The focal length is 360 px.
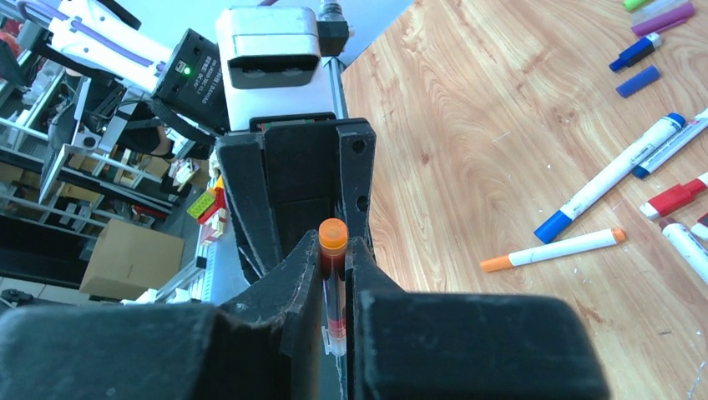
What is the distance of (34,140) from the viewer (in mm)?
3690

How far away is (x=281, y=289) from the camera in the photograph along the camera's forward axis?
0.086 metres

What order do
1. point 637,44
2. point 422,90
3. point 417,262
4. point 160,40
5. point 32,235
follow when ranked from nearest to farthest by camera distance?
point 637,44
point 417,262
point 422,90
point 160,40
point 32,235

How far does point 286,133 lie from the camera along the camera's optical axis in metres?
0.190

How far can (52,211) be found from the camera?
4.147 m

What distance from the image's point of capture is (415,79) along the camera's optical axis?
0.567 metres

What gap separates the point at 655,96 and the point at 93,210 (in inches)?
201.52

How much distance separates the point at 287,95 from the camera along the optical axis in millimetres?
197

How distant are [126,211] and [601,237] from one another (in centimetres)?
496.6

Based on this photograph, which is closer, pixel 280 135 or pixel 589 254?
pixel 280 135

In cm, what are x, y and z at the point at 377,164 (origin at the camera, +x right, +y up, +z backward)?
(4.2, 5.2, -55.4)

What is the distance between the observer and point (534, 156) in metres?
0.371

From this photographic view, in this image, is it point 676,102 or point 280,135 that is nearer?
point 280,135

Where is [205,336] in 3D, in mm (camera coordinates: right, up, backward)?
(-16, -15, -39)

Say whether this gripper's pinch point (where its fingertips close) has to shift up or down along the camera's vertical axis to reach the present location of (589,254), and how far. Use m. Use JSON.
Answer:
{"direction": "down", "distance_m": 0.030}

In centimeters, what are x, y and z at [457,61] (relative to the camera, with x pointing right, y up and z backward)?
(15.4, 19.6, -51.1)

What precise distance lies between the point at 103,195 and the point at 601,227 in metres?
5.004

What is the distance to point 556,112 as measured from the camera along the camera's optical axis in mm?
372

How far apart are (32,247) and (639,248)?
16.928 feet

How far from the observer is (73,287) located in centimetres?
379.1

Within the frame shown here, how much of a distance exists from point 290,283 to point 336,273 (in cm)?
4.5

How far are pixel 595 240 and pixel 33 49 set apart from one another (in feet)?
1.773

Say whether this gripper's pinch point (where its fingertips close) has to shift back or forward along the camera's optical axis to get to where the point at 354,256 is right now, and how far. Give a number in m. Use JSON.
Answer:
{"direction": "back", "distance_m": 0.037}

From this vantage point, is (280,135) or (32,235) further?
(32,235)

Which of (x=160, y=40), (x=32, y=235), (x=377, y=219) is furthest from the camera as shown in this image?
(x=32, y=235)

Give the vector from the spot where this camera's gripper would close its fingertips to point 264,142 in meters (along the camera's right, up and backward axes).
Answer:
(-0.039, 0.047, -0.038)

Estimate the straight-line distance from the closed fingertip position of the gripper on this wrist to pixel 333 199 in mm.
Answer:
63
